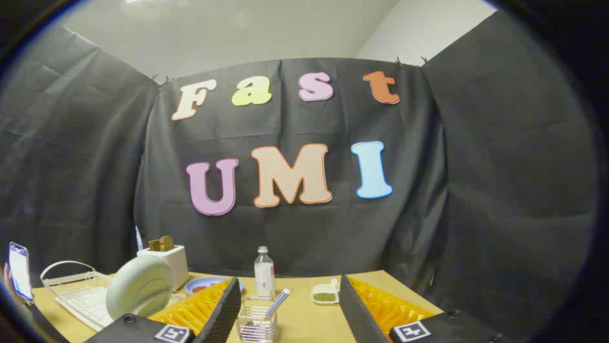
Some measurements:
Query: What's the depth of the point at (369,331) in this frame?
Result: 7 cm
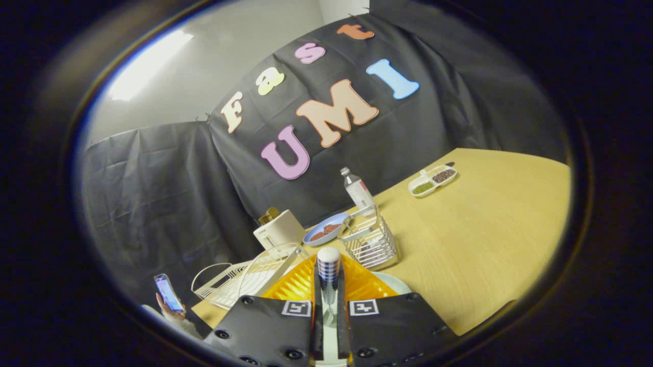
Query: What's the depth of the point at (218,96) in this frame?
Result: 106 cm
